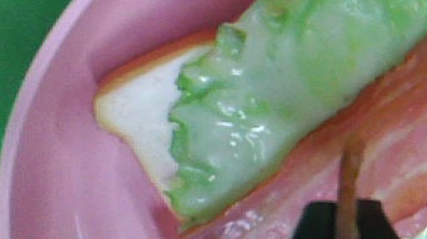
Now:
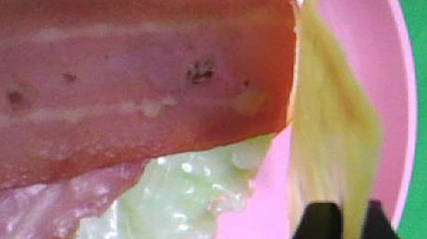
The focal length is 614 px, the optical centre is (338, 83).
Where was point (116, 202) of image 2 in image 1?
[426, 229]
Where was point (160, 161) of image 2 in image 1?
out of view
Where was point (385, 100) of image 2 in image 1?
out of view
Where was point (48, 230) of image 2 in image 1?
out of view
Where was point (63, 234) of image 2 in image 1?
out of view
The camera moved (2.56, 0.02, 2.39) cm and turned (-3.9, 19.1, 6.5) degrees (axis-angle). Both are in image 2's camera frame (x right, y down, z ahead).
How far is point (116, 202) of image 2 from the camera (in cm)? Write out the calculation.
In image 1: (426, 229)
Lens distortion: small
With the camera's turn undone = (426, 229) rotated by (3.9, -19.1, -6.5) degrees = (233, 187)
Parallax in x = 233 - 116 = 117 px
Pixels from centre = 233 - 338 = -105 px
Depth = (focal length · move right - pixels from centre · move ahead) / parallax = (614 · 2.56 - (-105) · 2.39) / 117 = (1571.84 - (-250.95)) / 117 = 1822.79 / 117 = 15.6 cm
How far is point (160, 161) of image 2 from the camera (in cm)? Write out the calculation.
In image 1: out of view, so can't triangulate
Depth by eye ≈ 16.3 cm
